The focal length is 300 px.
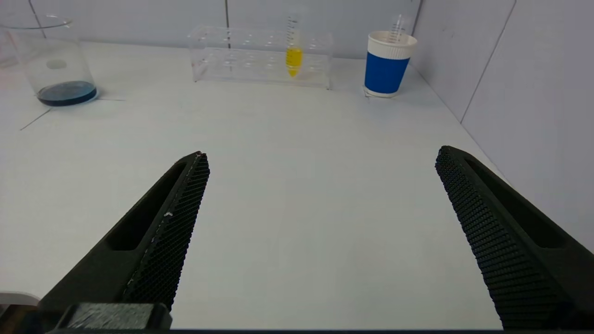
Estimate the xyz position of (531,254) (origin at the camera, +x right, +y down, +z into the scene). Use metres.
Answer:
(0.057, 0.021, 0.074)

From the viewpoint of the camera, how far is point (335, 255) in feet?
0.839

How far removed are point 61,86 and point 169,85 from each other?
144 mm

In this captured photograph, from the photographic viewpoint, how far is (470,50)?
43.8cm

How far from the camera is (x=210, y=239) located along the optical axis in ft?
0.857

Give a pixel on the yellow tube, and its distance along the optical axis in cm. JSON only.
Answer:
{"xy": [293, 58], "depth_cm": 50.2}

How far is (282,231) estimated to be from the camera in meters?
0.272

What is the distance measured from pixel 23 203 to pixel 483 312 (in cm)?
40.5

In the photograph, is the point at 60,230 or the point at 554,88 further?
the point at 554,88

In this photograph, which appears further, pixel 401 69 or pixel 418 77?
pixel 418 77

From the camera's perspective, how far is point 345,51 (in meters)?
0.672

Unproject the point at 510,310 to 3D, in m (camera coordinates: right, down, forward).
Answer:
(0.056, 0.037, 0.080)

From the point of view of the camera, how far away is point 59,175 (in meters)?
0.313

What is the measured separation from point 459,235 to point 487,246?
215 mm

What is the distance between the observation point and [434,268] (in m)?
0.251

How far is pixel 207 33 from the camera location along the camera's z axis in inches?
21.25

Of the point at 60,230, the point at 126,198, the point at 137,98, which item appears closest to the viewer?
the point at 60,230

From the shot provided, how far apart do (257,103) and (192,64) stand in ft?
0.475
